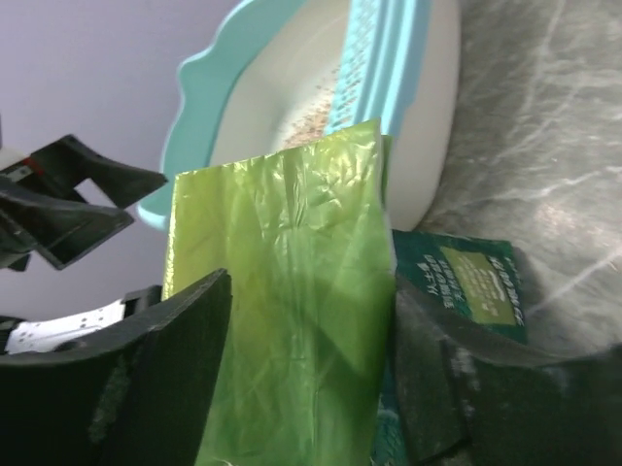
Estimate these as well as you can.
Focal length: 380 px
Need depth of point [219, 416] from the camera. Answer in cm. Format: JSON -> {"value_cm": 15.6}
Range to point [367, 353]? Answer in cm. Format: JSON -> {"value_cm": 12.2}
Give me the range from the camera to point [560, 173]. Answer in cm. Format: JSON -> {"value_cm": 24.3}
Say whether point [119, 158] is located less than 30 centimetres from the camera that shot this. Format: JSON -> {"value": false}
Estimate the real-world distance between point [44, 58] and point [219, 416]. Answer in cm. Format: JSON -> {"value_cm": 76.0}
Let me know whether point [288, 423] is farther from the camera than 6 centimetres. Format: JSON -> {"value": true}
